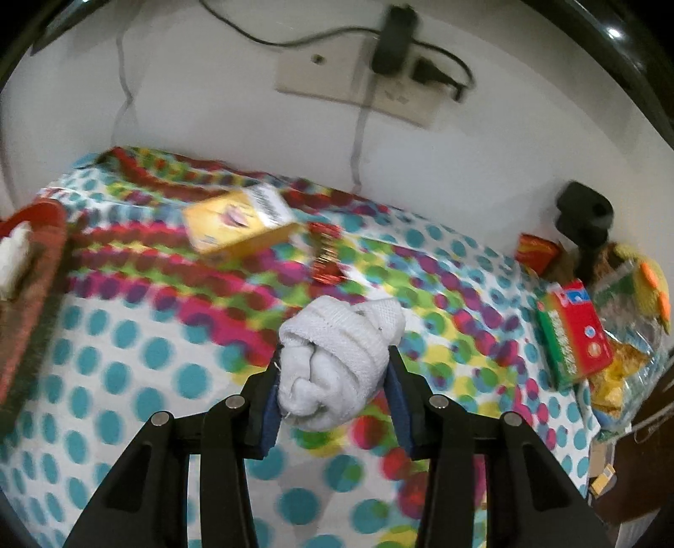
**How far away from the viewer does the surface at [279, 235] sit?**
8.6 inches or so.

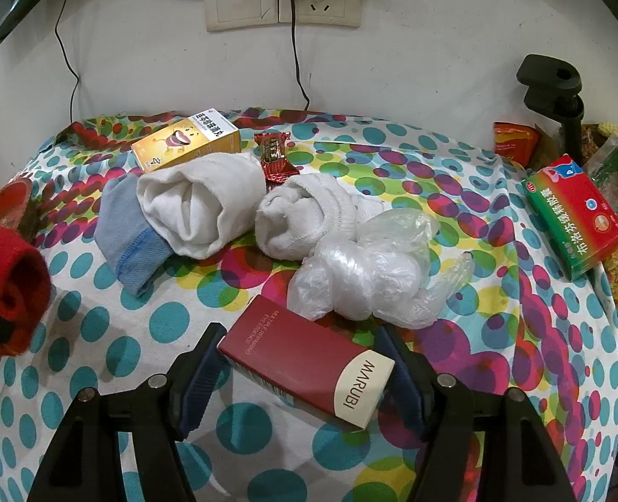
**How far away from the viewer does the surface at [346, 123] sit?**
9.9 inches or so.

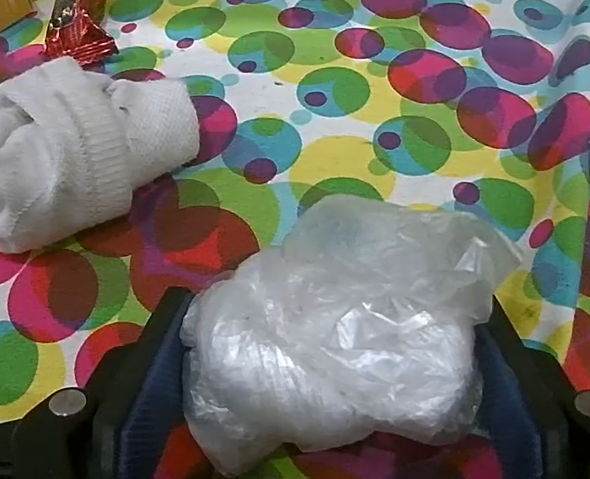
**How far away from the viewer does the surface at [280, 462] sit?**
4.4 inches or so.

